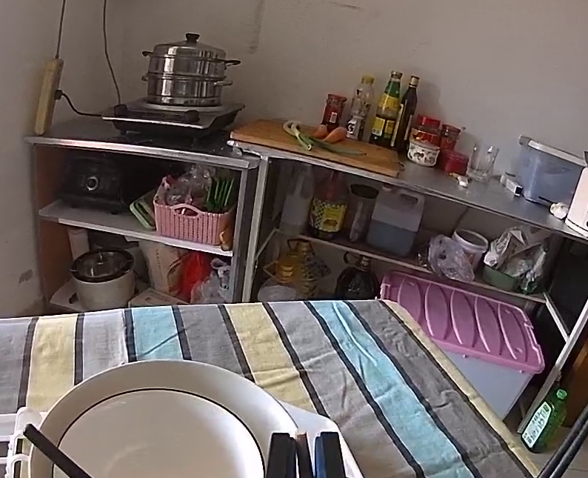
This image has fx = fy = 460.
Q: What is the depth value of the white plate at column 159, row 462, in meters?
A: Approximately 0.235 m.
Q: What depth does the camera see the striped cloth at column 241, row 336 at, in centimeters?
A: 44.8 cm, roughly.
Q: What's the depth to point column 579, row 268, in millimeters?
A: It's 1290 mm away.
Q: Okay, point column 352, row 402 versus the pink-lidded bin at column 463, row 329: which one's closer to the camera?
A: Point column 352, row 402 is the nearer one.
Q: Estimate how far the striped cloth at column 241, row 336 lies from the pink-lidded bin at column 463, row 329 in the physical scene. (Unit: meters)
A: They're about 1.002 m apart.
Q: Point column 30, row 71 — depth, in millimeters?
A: I'd estimate 1127 mm.
